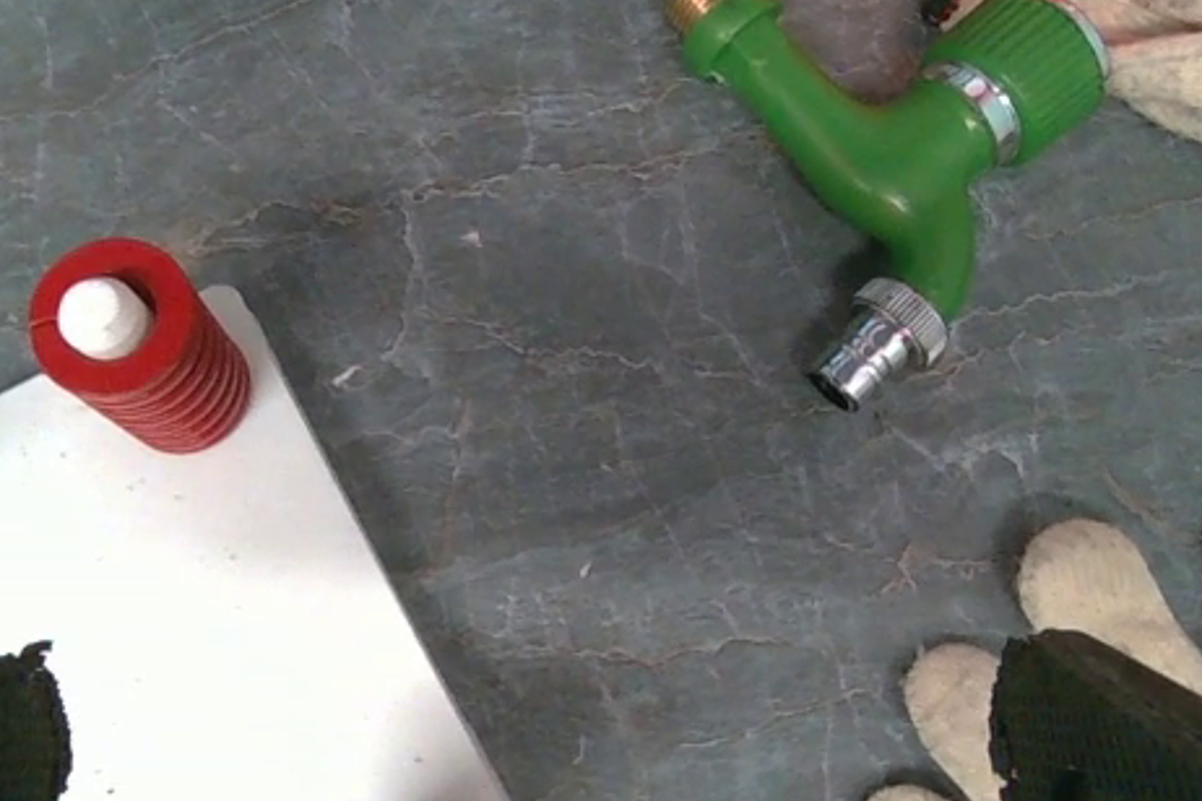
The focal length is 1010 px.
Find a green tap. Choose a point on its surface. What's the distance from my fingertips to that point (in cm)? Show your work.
Where the fingertips would meet: at (499, 700), depth ≈ 9.6 cm
Green tap: at (1021, 71), depth ≈ 22.9 cm
Ahead = object depth − fingertip depth = 22.9 − 9.6 = 13.3 cm
Right of the fingertips ≈ 12.1 cm
Down from the fingertips ≈ -9.7 cm
Straight-line distance = √(ahead² + right² + down²) = √(13.3² + 12.1² + (-9.7)²) = 20.4 cm
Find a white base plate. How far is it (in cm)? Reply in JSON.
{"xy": [264, 713], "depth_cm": 21.0}
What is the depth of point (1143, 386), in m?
0.247
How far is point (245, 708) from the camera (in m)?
0.211
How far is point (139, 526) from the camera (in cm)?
21.9
